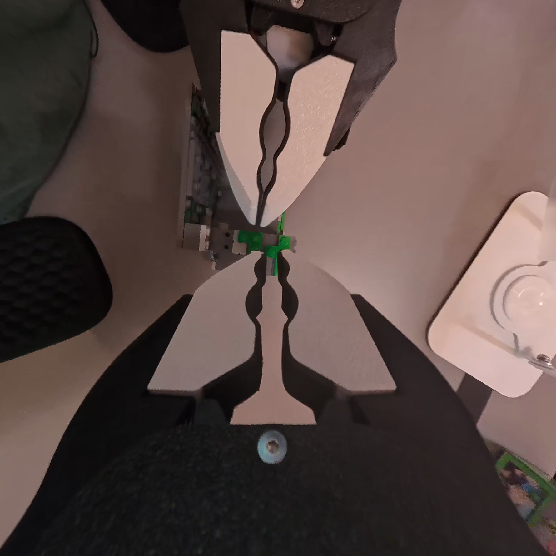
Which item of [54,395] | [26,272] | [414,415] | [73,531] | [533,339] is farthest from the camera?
[533,339]

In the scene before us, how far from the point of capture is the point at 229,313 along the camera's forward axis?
0.285ft

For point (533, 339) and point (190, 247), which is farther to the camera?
point (533, 339)

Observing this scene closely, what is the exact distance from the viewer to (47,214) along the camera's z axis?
25.7 centimetres

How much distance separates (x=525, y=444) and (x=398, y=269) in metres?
0.309

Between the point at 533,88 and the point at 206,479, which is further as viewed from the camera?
the point at 533,88

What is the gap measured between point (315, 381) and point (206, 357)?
0.031 metres

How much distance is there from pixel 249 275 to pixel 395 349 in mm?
60

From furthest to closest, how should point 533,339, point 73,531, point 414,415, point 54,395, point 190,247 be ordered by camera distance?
point 533,339, point 54,395, point 190,247, point 414,415, point 73,531

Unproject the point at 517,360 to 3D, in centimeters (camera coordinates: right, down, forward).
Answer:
(30.4, 10.4, 33.1)

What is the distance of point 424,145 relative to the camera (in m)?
0.284

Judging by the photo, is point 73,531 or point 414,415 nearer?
point 73,531

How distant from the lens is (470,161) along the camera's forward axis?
29.2 centimetres

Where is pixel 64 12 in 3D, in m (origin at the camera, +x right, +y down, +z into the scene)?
(-0.178, -0.221, 0.197)

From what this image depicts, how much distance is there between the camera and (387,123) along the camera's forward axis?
0.907 feet

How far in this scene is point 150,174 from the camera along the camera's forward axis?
261 millimetres

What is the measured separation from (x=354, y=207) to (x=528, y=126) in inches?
8.76

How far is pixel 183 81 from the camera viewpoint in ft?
0.822

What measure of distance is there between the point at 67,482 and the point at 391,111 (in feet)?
1.177

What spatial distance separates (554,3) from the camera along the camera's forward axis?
0.900 feet

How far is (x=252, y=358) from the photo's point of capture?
72mm

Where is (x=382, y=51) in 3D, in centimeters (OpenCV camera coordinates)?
(4.7, -10.3, 11.2)

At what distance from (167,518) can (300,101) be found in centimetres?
15.1
